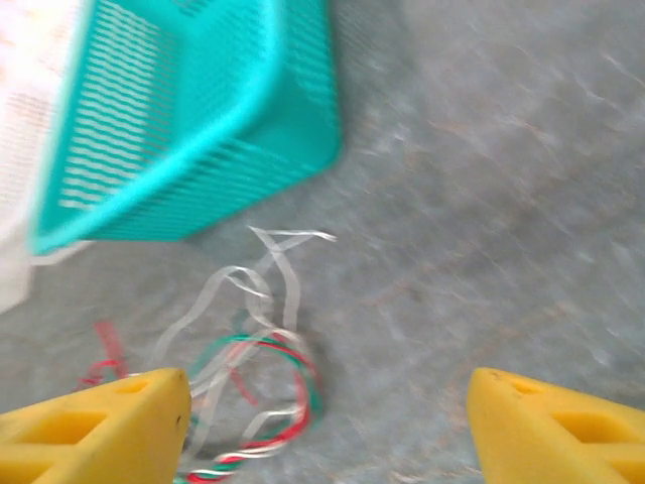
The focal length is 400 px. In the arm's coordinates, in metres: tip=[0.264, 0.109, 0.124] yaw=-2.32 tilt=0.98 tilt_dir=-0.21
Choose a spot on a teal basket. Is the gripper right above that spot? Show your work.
Teal basket: pixel (198, 110)
Going straight down, the gripper lands at: (482, 381)
Gap right in the image ≈ -0.251 m
Gap up in the image ≈ 0.261 m
Image right, in the arm's axes = (cos(yaw), sin(yaw)) = (cos(-2.32), sin(-2.32)) = (-0.681, -0.732)
Image up, in the arm's axes = (-sin(yaw), cos(yaw)) = (0.732, -0.681)
Move = gap right × image right + gap up × image up = -0.251 × (-0.681, -0.732) + 0.261 × (0.732, -0.681) = (0.362, 0.006) m
New position = tip + move = (0.264, 0.109) + (0.362, 0.006) = (0.626, 0.115) m
Length of the move = √(0.362² + 0.006²) = 0.362 m
Lined up (within 0.02 m)? 0.362 ≥ 0.02, so no
